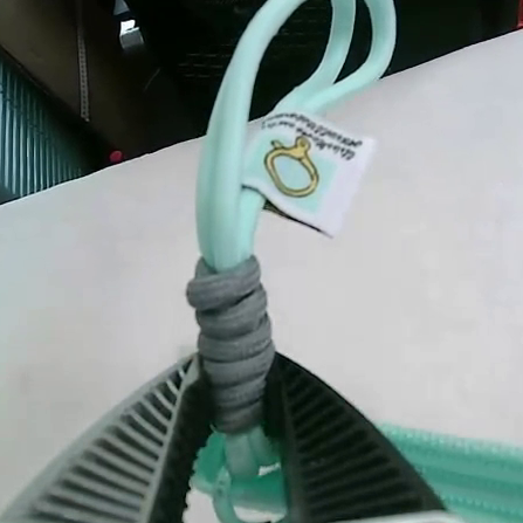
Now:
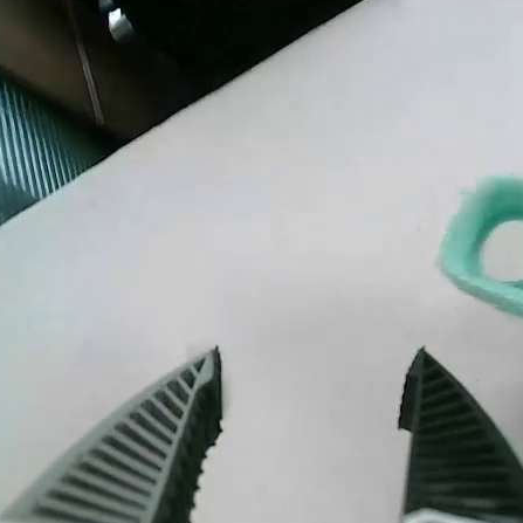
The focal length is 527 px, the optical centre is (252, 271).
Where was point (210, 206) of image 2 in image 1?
[150, 211]
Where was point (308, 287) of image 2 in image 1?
hidden
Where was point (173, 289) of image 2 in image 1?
[94, 297]
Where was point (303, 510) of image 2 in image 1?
out of view
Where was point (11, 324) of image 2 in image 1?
out of view
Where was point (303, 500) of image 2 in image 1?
out of view
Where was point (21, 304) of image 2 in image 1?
out of view
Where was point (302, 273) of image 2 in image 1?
hidden
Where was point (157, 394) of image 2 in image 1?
on the gripper
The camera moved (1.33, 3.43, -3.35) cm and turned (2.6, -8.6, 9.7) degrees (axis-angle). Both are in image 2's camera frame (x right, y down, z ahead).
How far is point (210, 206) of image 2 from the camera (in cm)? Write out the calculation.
Match in image 1: (150, 211)
Lens distortion: small
With the camera's turn undone = (150, 211) rotated by (-2.6, 8.6, -9.7) degrees = (224, 247)
Disparity in y = 247 - 206 = 41 px
Pixels from centre = 247 - 271 = -24 px
Depth = (focal length * move down - pixels from centre * move ahead) / disparity = (527 * 3.43 - (-24) * (-3.35)) / 41 = (1807.61 - 80.4) / 41 = 1727.21 / 41 = 42.1 cm
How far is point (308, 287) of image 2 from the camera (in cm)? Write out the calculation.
Match in image 1: hidden, so can't triangulate
Depth by eye: about 36.5 cm
